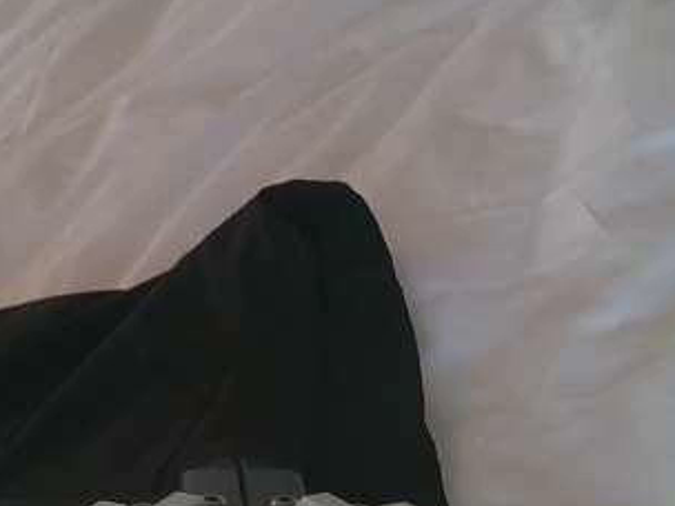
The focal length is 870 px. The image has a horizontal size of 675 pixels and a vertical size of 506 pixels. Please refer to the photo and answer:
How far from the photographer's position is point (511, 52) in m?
0.52

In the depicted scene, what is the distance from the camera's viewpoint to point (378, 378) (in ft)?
1.11

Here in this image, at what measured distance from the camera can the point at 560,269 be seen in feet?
1.23

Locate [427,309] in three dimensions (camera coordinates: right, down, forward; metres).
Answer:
(0.037, 0.024, 0.382)

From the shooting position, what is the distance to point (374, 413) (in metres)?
0.33

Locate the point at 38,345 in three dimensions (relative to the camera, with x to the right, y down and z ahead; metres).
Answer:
(-0.141, 0.044, 0.396)

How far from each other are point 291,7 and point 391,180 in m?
0.26

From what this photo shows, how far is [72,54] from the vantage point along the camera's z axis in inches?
28.21

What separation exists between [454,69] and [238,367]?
0.26 m

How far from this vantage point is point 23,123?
65.0cm

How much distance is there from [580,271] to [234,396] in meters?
0.15

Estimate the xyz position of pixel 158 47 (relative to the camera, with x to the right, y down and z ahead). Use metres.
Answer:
(-0.142, -0.163, 0.683)

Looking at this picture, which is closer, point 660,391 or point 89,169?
point 660,391

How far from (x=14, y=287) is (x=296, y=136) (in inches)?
7.30

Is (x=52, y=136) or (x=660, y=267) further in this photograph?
(x=52, y=136)

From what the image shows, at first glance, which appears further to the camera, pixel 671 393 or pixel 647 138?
pixel 647 138

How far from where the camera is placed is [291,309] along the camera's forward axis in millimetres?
364

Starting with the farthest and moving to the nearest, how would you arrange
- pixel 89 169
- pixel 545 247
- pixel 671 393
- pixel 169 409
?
pixel 89 169, pixel 545 247, pixel 169 409, pixel 671 393

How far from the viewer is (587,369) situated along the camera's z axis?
33.2cm

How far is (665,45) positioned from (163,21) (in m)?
0.42

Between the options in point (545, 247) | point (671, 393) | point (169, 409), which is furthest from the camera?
point (545, 247)

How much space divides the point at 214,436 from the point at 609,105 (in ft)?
0.82

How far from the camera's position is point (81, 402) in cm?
35.2
